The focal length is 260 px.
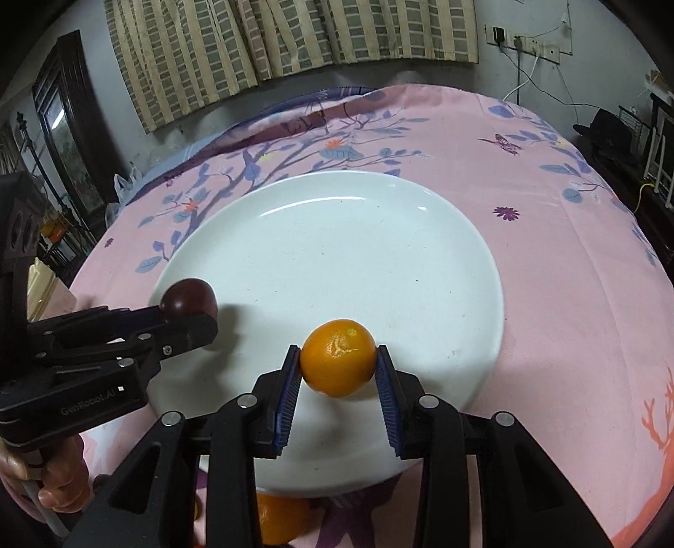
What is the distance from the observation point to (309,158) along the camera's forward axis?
1.083 feet

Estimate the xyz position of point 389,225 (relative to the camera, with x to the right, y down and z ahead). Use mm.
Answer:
(41, -51, 206)

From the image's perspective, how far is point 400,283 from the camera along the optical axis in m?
0.178

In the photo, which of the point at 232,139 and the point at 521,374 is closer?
the point at 521,374

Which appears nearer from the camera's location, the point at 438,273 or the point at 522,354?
the point at 522,354

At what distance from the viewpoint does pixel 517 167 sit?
24.8cm

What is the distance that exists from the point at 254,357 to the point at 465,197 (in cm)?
23.7

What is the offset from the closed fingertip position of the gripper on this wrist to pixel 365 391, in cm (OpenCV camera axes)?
(1.4, 2.1, 0.6)

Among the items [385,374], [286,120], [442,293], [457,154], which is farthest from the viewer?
[286,120]

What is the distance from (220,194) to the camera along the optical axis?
324 mm

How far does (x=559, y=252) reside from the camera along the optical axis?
0.530 ft

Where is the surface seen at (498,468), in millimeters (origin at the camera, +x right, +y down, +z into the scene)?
(41, 46, 45)

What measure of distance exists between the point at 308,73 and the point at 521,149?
83.6 centimetres

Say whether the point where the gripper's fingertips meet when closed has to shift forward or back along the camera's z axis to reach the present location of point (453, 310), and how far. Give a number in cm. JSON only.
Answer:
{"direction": "forward", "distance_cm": 2.2}

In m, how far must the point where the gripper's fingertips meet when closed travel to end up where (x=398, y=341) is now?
0.042

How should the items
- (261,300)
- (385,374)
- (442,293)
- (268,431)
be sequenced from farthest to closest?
(261,300)
(442,293)
(385,374)
(268,431)

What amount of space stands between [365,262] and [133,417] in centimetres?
23.9

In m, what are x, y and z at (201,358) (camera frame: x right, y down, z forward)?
(-0.100, 0.052, 0.166)

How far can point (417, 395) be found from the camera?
0.079m

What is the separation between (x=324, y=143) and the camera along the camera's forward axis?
347 millimetres

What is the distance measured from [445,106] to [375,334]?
1.577ft

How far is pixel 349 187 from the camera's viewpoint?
229mm

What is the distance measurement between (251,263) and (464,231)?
0.174m

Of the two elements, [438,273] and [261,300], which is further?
[261,300]

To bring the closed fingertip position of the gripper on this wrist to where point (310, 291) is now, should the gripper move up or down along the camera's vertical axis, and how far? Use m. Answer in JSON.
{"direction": "up", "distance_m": 0.033}

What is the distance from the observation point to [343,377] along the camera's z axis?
0.103 metres

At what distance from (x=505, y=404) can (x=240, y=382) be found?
6.44 inches
